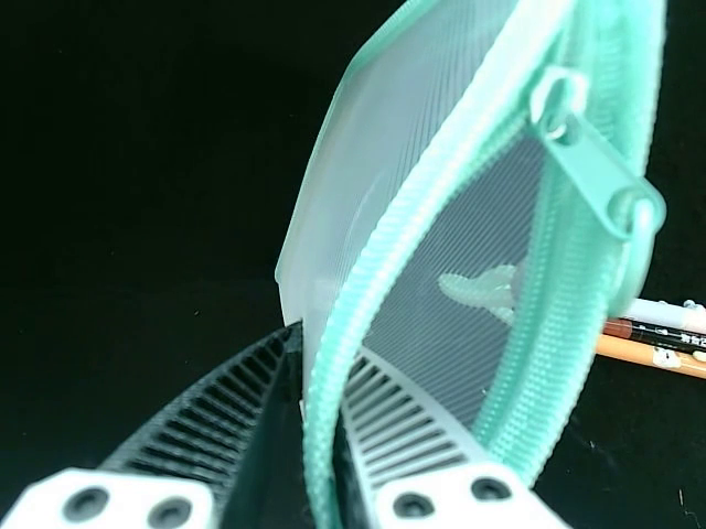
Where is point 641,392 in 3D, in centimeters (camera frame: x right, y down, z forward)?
(15.2, 6.8, 25.5)

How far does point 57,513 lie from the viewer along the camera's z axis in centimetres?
7.1

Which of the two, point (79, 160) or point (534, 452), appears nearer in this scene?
point (534, 452)

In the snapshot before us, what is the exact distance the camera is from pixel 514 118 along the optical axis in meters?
0.089

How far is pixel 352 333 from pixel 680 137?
0.802 ft

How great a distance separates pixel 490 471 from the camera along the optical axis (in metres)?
0.082

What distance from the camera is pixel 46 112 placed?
0.271m

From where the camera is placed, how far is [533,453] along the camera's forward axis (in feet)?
0.334

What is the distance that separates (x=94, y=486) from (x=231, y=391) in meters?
0.034

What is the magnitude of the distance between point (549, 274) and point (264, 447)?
6.8 centimetres

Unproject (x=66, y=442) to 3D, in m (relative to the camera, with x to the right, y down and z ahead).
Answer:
(-0.148, 0.099, 0.272)

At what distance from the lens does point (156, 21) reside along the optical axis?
0.876ft

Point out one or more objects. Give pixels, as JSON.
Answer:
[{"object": "translucent mint pouch", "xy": [441, 209]}]

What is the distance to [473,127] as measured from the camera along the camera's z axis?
8.5cm

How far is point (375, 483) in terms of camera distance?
0.083 metres

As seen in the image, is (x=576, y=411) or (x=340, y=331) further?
(x=576, y=411)

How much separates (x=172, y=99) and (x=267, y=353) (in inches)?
7.67
